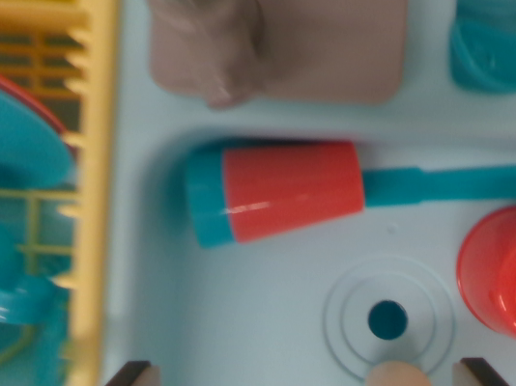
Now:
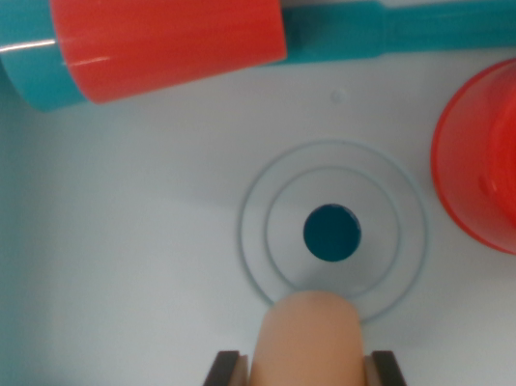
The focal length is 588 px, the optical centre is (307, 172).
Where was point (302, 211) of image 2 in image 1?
[367, 305]
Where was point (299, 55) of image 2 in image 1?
[368, 203]
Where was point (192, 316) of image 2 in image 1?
[291, 378]
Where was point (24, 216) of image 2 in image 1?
[182, 311]
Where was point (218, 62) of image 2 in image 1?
[321, 218]
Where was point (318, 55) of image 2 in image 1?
[379, 202]
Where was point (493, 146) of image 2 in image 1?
[499, 281]
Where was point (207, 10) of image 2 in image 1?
[317, 190]
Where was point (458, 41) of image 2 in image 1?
[473, 193]
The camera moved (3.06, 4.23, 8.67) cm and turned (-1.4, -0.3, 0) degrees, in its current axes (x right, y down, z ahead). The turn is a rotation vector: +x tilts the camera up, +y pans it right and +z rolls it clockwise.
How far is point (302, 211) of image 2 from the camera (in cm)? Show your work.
In image 1: (367, 305)
Lens distortion: small
With the camera's turn undone = (367, 305) rotated by (1.4, 0.3, 0) degrees = (370, 290)
Parallax in y = 290 - 211 = 79 px
Pixels from centre = 290 - 172 = 118 px
Depth = (focal length · move down - pixels from centre · move ahead) / parallax = (588 · 4.23 - 118 · 8.67) / 79 = (2487.24 - 1023.06) / 79 = 1464.18 / 79 = 18.5 cm
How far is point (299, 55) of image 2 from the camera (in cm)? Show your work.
In image 1: (368, 203)
Lens distortion: small
With the camera's turn undone = (368, 203) rotated by (1.4, 0.3, 0) degrees = (371, 189)
Parallax in y = 189 - 55 = 134 px
Pixels from centre = 189 - 172 = 17 px
Depth = (focal length · move down - pixels from centre · move ahead) / parallax = (588 · 4.23 - 17 · 8.67) / 134 = (2487.24 - 147.39) / 134 = 2339.85 / 134 = 17.5 cm
